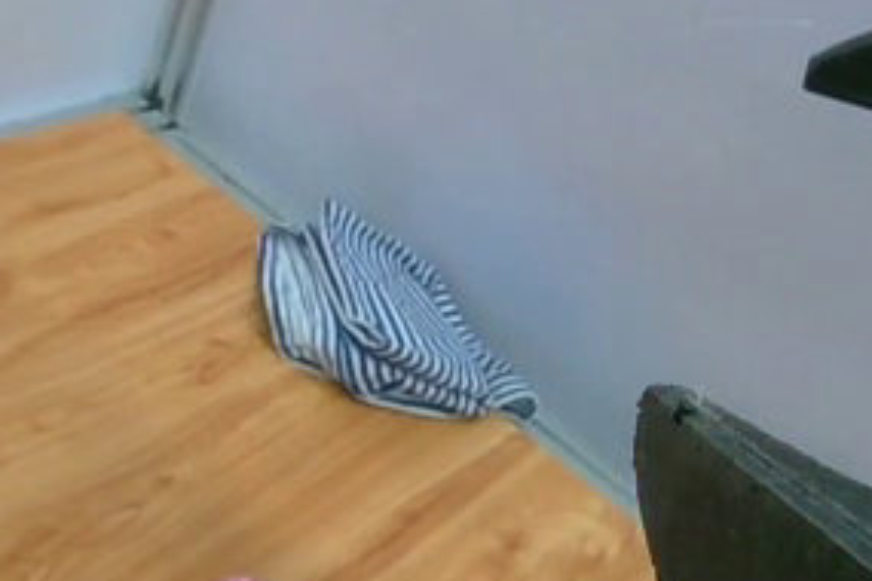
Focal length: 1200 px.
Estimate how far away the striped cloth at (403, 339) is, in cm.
90.7
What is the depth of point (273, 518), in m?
0.727
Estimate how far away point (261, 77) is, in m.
1.065
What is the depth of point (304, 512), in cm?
74.0
